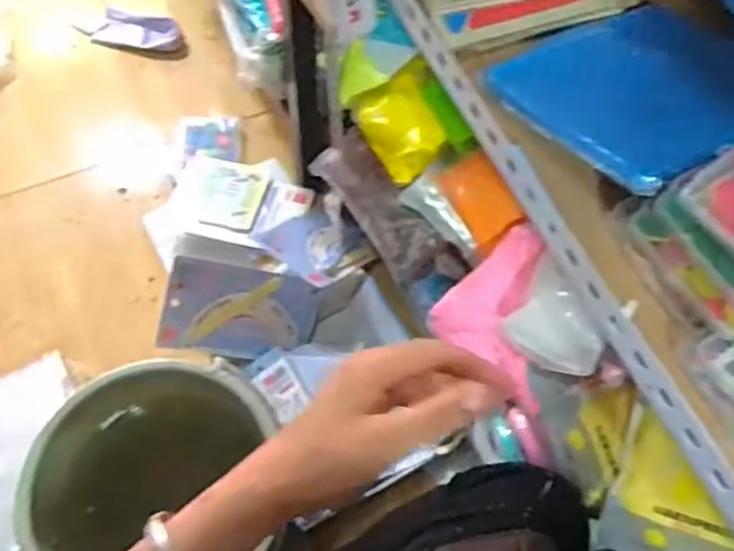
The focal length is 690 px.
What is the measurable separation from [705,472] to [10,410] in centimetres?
82.0

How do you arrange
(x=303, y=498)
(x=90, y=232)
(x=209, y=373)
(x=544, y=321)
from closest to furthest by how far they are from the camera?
(x=303, y=498)
(x=544, y=321)
(x=209, y=373)
(x=90, y=232)

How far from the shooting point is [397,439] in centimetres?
34.3

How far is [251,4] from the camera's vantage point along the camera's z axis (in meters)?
0.902

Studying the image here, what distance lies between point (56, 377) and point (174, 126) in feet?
1.500

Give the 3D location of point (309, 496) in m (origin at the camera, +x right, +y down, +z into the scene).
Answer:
(-0.028, 0.107, 0.336)

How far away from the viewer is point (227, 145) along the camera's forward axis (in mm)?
1120

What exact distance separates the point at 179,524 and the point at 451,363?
16.4 centimetres

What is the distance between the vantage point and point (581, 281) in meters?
0.434

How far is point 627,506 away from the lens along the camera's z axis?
0.596 m

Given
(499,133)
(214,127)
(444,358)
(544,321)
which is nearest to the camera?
(444,358)

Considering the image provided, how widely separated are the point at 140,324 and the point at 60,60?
541 millimetres

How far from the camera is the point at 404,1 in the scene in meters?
0.524

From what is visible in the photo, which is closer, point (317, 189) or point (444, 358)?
point (444, 358)

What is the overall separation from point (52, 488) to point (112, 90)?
766mm

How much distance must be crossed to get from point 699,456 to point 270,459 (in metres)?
0.237

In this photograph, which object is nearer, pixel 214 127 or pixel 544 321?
pixel 544 321

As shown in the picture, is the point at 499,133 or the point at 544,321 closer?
the point at 499,133

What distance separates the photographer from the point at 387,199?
0.842 metres

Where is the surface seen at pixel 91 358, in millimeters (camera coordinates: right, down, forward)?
(-380, 115, 955)

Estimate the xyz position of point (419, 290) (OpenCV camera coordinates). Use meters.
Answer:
(0.068, 0.020, 0.889)

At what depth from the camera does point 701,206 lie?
36.9 centimetres

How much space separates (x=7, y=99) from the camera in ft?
3.899
